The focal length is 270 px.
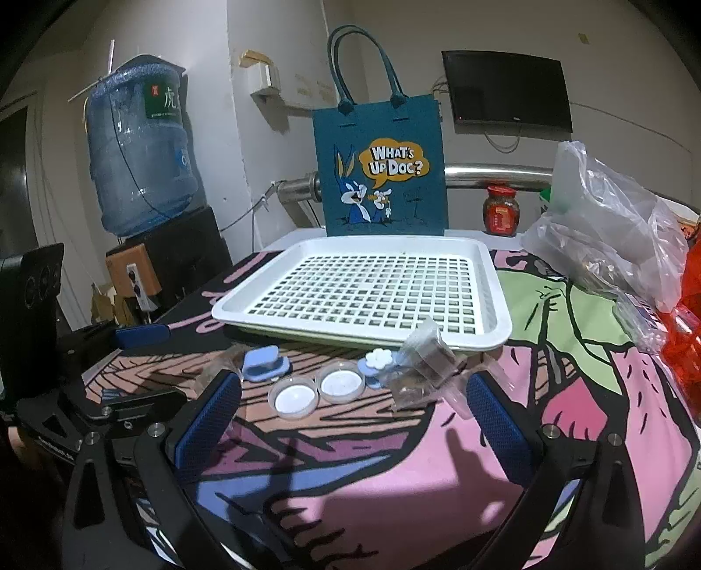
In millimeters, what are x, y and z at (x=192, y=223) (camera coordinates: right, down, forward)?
(-360, -160, 517)

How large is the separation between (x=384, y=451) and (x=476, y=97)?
1673mm

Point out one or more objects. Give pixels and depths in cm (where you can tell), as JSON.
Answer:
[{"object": "light blue case", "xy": [264, 363], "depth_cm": 21.7}, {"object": "water jug", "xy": [140, 149]}, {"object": "white slotted tray", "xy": [500, 307], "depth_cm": 22.2}, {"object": "red-lidded jar", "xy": [502, 211], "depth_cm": 46.7}, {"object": "teal cartoon tote bag", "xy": [379, 169], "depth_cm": 50.0}]

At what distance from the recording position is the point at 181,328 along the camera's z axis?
0.326 metres

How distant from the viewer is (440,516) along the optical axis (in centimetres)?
10.8

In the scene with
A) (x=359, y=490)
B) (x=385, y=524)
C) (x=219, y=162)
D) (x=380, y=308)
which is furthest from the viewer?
(x=219, y=162)

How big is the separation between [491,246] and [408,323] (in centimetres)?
30.6

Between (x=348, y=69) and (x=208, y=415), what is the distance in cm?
156.5

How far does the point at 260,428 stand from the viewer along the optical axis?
7.17 inches

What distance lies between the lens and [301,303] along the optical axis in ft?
1.071

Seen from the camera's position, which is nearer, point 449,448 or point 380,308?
point 449,448

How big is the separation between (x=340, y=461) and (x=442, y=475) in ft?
0.220

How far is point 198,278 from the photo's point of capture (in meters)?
0.544

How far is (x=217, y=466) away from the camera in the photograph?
0.149m

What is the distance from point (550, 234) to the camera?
0.324 m

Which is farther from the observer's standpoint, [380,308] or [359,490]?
[380,308]

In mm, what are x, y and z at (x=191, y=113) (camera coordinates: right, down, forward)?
(-425, -476, 495)

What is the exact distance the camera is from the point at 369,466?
14.7 centimetres
